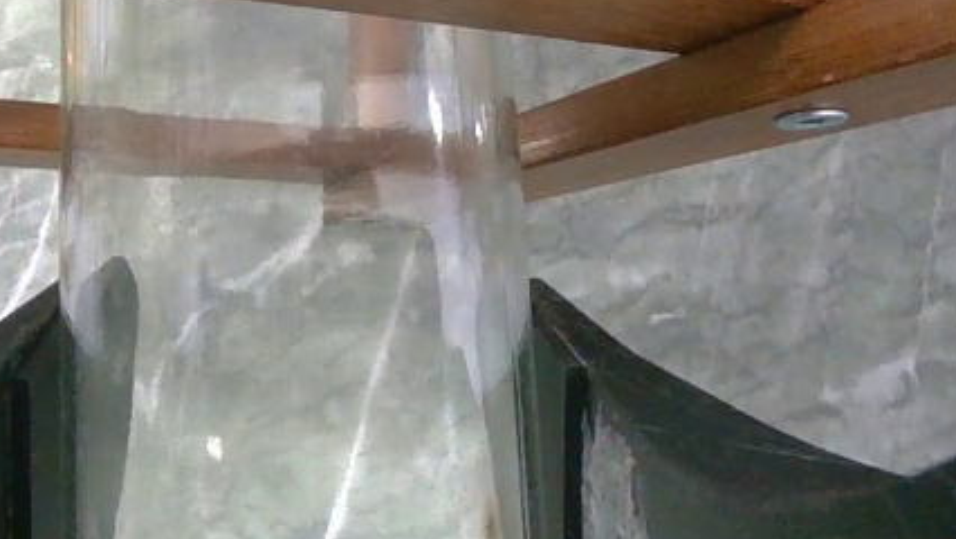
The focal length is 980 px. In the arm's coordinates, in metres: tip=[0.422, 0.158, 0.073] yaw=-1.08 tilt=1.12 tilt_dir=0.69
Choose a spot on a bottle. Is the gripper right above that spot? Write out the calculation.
Bottle: pixel (297, 212)
Spot straight below the gripper: (321, 301)
Error right in the picture ≈ 0.018 m (measured in the arm's xy plane; from this camera angle, the point appears left of the landing spot)
Error up in the picture ≈ 0.005 m
Picture right, in the arm's axes = (cos(yaw), sin(yaw)) = (cos(-1.08), sin(-1.08)) = (0.471, -0.882)
Picture up, in the arm's axes = (-sin(yaw), cos(yaw)) = (0.882, 0.471)
Move = error right × picture right + error up × picture up = 0.018 × (0.471, -0.882) + 0.005 × (0.882, 0.471) = (0.013, -0.014) m
New position = tip + move = (0.422, 0.158) + (0.013, -0.014) = (0.435, 0.144) m
Distance to move = √(0.013² + (-0.014)²) = 0.019 m
Lined up (within 0.02 m)? 0.019 < 0.02, so yes
